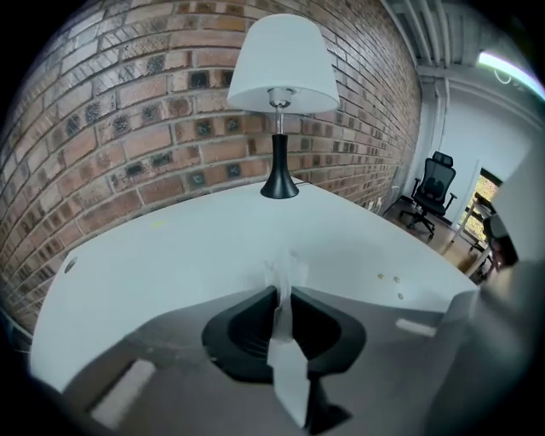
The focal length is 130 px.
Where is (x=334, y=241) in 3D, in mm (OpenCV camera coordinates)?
(83, 27, 177)

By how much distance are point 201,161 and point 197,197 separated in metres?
0.095

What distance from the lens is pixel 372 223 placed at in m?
0.211

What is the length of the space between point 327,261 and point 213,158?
0.336 meters

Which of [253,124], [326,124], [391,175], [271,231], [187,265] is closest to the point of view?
[187,265]

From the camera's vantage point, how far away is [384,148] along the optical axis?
739 mm

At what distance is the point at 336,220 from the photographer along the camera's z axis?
0.714 ft

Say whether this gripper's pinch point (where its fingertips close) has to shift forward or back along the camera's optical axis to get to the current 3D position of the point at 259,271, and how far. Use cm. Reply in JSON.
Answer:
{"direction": "forward", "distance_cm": 2.9}

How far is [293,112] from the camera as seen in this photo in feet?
0.793

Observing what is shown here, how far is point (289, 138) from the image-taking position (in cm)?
36.5

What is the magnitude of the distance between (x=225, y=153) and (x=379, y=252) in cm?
38.6

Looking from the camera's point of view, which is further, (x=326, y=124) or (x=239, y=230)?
(x=326, y=124)

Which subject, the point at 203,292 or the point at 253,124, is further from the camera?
the point at 253,124

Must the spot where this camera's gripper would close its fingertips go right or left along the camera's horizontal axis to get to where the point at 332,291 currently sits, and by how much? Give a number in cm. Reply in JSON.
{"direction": "right", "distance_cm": 4.9}

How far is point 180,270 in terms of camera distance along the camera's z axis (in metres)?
0.133

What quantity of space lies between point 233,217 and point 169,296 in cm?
15.7

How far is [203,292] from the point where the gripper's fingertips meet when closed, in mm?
87

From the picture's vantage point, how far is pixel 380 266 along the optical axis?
13.6 cm

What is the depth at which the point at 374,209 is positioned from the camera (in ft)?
3.849

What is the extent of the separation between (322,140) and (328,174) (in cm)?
15.8

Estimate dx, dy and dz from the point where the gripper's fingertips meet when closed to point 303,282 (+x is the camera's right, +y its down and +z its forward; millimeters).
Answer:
(21, 12, 22)

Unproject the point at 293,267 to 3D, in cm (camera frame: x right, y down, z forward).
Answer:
(1.8, 5.0, 13.9)

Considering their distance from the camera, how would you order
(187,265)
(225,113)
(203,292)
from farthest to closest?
(225,113) > (187,265) > (203,292)

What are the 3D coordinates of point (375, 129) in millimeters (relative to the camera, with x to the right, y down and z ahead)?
(614, -583, 574)

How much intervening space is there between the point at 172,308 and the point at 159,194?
0.956 ft

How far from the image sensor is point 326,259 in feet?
0.497

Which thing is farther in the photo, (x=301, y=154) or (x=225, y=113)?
(x=301, y=154)
